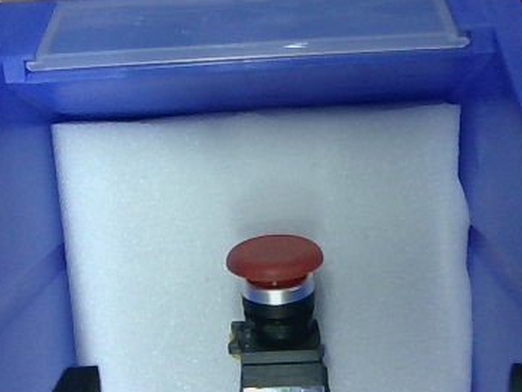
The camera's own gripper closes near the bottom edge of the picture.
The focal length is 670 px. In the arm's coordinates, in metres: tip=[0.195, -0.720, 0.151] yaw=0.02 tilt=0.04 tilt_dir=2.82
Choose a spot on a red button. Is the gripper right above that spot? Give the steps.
Red button: at (266, 260)
Going straight down, the gripper lands at: (303, 264)
Gap right in the image ≈ -0.015 m
Gap up in the image ≈ 0.001 m
Image right, in the arm's axes = (cos(yaw), sin(yaw)) = (cos(0.02), sin(0.02)) = (1.000, 0.020)
Image up, in the arm's axes = (-sin(yaw), cos(yaw)) = (-0.020, 1.000)
Move = gap right × image right + gap up × image up = -0.015 × (1.000, 0.020) + 0.001 × (-0.020, 1.000) = (-0.015, 0.001) m
New position = tip + move = (0.195, -0.720) + (-0.015, 0.001) = (0.180, -0.719) m
Distance to move = √((-0.015)² + 0.001²) = 0.015 m
Lined up (within 0.02 m)? 0.015 < 0.02, so yes
